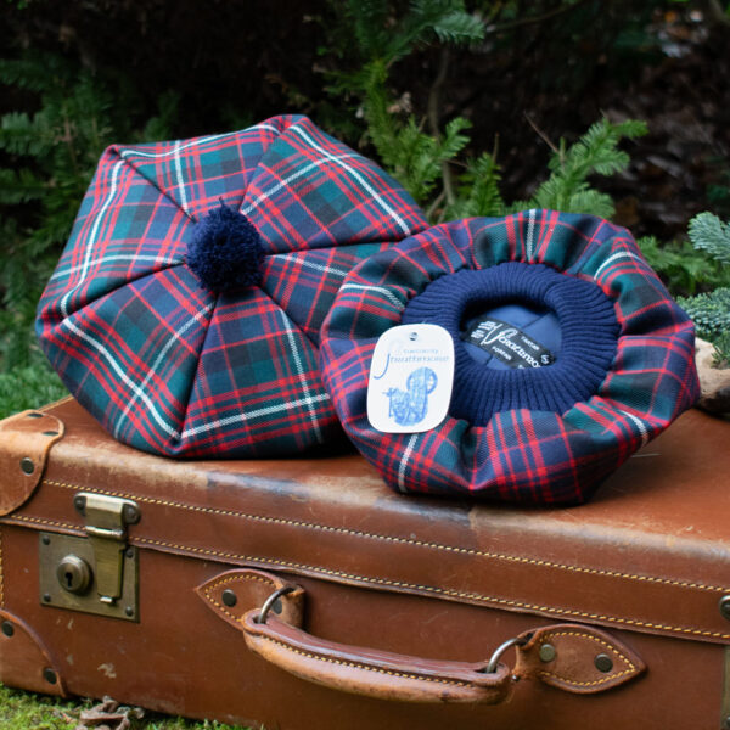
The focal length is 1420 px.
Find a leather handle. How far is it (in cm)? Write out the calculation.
Pixel: (411, 674)
Endpoints: (196, 590), (634, 678)
Apparent span = sqrt((634 - 196)^2 + (678 - 590)^2) = 447 px
Physical span ≈ 28.1 cm
Distance from the camera = focal length * physical span / apparent span = 1420 * 28.1 / 447 = 89.3 cm
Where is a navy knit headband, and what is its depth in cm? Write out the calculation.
Pixel: (523, 383)
Endpoints: (404, 315), (613, 354)
Apparent span = sqrt((613 - 404)^2 + (354 - 315)^2) = 213 px
Physical span ≈ 14.0 cm
Distance from the camera = focal length * physical span / apparent span = 1420 * 14.0 / 213 = 93.3 cm
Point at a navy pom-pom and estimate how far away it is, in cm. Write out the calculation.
Pixel: (225, 251)
Endpoints: (215, 208), (234, 288)
Apparent span = sqrt((234 - 215)^2 + (288 - 208)^2) = 82 px
Physical span ≈ 5.7 cm
Distance from the camera = focal length * physical span / apparent span = 1420 * 5.7 / 82 = 98.7 cm
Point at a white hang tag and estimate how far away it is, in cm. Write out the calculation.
Pixel: (410, 378)
Endpoints: (396, 432), (426, 325)
Apparent span = sqrt((426 - 396)^2 + (432 - 325)^2) = 111 px
Physical span ≈ 7.2 cm
Distance from the camera = focal length * physical span / apparent span = 1420 * 7.2 / 111 = 92.1 cm
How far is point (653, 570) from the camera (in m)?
0.87
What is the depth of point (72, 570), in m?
1.01
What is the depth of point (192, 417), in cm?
98.9
